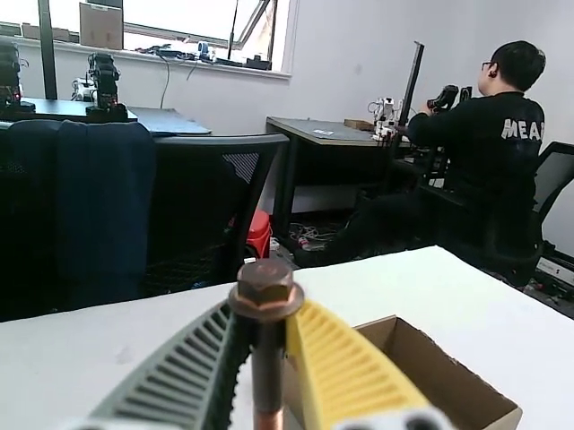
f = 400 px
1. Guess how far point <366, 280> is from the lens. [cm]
About 60.7 cm
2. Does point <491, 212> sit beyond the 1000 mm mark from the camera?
Yes
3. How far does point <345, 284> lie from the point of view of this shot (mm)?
About 591 mm
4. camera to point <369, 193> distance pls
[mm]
About 2077 mm
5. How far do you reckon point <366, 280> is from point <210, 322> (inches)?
About 20.7 in
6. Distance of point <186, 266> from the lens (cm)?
About 75.8 cm
